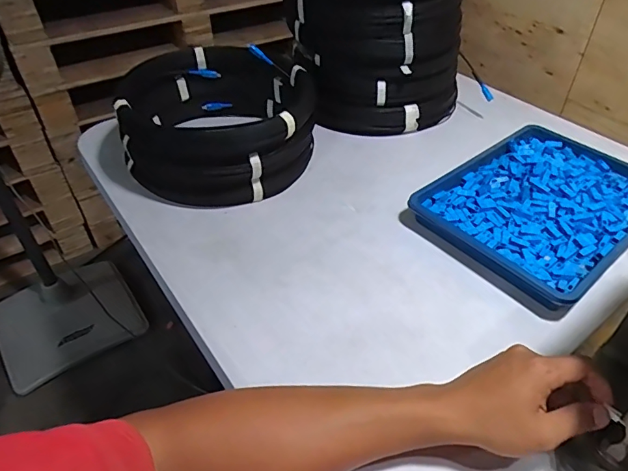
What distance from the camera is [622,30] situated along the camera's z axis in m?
0.79

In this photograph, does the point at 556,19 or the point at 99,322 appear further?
the point at 99,322

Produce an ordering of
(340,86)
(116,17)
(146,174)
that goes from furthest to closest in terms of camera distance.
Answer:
(116,17) → (340,86) → (146,174)

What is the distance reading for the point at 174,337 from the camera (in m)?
1.42

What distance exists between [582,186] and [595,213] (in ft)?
0.19

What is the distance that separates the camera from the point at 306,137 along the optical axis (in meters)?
0.67

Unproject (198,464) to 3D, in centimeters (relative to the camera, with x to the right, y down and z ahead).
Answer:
(-8.4, 16.9, 34.4)

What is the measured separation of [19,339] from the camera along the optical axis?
4.205 ft

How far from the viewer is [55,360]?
1260 mm

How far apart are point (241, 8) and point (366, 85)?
93.0 centimetres

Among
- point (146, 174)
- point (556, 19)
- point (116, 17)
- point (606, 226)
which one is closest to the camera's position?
point (606, 226)

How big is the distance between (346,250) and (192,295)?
0.20 metres

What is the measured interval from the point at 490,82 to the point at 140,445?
102.0cm

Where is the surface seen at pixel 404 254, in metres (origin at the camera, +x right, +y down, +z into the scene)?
(0.120, 0.025, 0.606)

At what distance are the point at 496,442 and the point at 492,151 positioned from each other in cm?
47.1

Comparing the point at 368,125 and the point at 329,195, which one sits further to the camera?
the point at 368,125

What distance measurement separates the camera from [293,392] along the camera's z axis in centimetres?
39.4

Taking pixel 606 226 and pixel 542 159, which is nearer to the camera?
pixel 606 226

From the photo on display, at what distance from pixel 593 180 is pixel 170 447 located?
0.64 m

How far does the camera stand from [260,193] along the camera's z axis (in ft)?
2.16

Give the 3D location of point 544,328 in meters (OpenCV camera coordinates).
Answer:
(0.260, 0.105, 0.513)

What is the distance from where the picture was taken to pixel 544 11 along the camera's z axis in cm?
89.7

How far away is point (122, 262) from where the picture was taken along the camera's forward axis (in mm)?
1667
